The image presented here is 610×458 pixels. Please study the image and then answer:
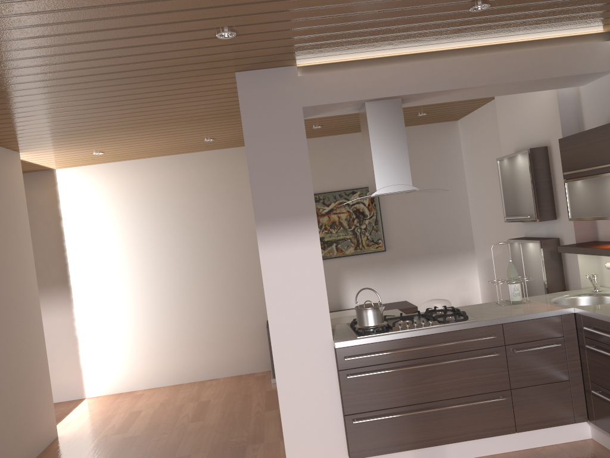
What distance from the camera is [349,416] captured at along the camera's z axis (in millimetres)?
3358

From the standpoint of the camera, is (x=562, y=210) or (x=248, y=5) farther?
(x=562, y=210)

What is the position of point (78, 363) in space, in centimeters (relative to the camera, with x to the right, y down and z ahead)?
(-265, 157, 619)

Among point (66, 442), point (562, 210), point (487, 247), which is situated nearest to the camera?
point (562, 210)

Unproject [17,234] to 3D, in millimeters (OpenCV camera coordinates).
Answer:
(-2571, 51, 4725)

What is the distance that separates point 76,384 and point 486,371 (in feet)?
15.8

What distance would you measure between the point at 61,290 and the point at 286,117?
4146mm

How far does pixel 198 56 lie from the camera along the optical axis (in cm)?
302

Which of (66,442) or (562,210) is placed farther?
(66,442)

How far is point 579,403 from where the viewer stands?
3458 millimetres

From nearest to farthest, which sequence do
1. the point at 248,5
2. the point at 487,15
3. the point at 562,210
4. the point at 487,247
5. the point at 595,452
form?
1. the point at 248,5
2. the point at 487,15
3. the point at 595,452
4. the point at 562,210
5. the point at 487,247

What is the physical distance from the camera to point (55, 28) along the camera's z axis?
94.2 inches

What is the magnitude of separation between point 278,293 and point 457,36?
1.96 metres

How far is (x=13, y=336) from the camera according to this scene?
14.5 feet

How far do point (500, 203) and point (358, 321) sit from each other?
2863 mm

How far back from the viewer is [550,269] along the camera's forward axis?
428 cm

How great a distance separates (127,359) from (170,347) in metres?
0.52

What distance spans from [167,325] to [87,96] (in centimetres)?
342

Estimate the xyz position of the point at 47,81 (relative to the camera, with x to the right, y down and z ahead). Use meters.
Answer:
(-1.51, -0.86, 3.09)

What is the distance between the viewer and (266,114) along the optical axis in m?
3.41

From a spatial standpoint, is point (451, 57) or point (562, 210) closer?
point (451, 57)

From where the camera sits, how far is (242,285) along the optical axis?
631 centimetres

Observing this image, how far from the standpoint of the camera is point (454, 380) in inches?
134
